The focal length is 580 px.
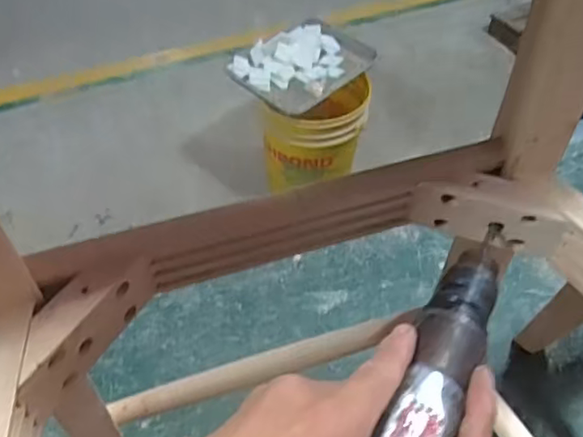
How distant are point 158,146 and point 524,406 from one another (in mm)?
1693

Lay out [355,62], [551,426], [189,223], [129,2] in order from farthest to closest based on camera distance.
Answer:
1. [129,2]
2. [355,62]
3. [551,426]
4. [189,223]

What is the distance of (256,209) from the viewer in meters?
0.350

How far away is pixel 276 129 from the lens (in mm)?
1630

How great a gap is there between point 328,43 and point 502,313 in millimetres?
1203

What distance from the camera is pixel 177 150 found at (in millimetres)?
2142

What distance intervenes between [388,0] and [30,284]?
2426 millimetres

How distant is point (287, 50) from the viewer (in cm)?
173.3

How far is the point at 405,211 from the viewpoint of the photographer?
1.269 feet

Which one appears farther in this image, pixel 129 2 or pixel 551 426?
pixel 129 2

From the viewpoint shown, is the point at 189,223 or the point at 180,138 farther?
the point at 180,138

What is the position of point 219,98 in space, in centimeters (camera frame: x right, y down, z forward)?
(-26.5, -44.4, 215.0)

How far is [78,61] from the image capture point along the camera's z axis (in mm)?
2409

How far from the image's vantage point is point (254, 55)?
1695 millimetres

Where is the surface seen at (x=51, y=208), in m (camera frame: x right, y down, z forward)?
(-0.828, -0.035, 2.007)

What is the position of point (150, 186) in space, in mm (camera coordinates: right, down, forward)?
(-518, -117, 2134)

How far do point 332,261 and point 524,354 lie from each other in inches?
11.01

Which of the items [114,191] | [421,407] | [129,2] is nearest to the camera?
[421,407]

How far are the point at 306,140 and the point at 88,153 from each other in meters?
0.876

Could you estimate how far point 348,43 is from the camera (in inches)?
70.10

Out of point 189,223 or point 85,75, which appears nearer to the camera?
point 189,223

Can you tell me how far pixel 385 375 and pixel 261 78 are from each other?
147.9cm

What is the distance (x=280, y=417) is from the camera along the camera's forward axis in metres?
0.237
